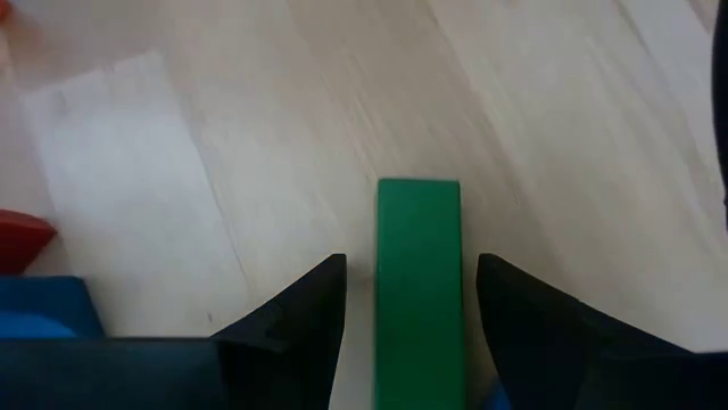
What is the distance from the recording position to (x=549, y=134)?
126 mm

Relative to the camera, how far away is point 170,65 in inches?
4.92

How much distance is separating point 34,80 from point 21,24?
0.86 inches

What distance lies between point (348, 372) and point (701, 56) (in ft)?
0.553

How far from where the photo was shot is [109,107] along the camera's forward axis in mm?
121

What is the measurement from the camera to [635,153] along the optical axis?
12.6 centimetres

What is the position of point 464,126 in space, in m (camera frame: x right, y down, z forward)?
(0.033, -0.028, 0.125)

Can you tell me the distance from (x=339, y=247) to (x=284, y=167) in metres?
0.031

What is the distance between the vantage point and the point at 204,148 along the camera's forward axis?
0.393 feet

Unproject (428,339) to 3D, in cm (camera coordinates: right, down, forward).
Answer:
(1.6, 3.5, 9.7)

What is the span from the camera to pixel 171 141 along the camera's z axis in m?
0.120

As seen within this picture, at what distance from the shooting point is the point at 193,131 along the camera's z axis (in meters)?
0.121

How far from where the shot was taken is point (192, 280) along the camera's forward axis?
0.112 metres

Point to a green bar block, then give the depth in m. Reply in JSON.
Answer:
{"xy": [419, 285], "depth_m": 0.100}

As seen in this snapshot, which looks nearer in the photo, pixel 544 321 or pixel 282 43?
pixel 544 321

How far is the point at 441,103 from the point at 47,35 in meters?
0.137

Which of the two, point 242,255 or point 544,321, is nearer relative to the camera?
point 544,321

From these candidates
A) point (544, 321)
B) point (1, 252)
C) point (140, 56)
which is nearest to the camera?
point (544, 321)
